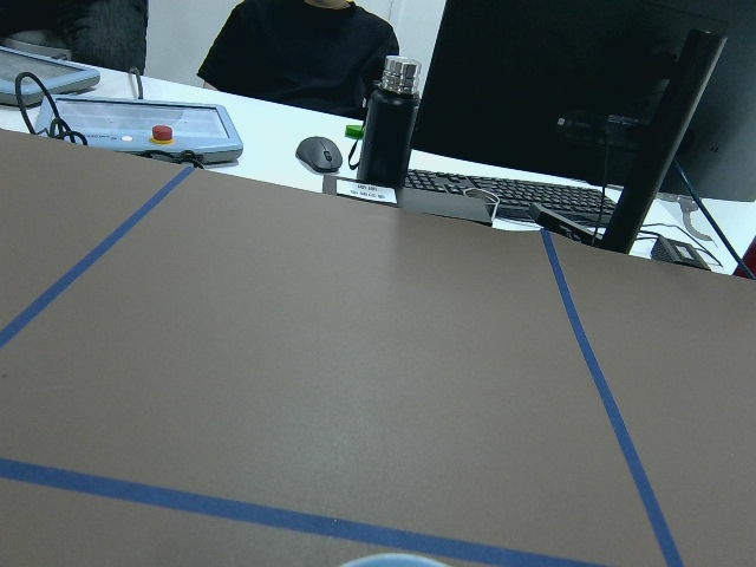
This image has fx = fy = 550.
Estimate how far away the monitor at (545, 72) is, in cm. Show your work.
Real size ≈ 29.2 cm
Edges: (434, 49), (694, 105)
Size in pixels = sqrt((694 - 434)^2 + (105 - 49)^2) = 266 px
Depth = focal length * real size / size in pixels = 550 * 29.2 / 266 = 60.4 cm
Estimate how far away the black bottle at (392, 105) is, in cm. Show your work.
Real size ≈ 16.3 cm
Edges: (379, 185), (401, 57)
Size in pixels = sqrt((401 - 379)^2 + (185 - 57)^2) = 130 px
Depth = focal length * real size / size in pixels = 550 * 16.3 / 130 = 69.0 cm
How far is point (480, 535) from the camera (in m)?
0.278
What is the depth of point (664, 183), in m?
0.721
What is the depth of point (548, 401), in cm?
37.3
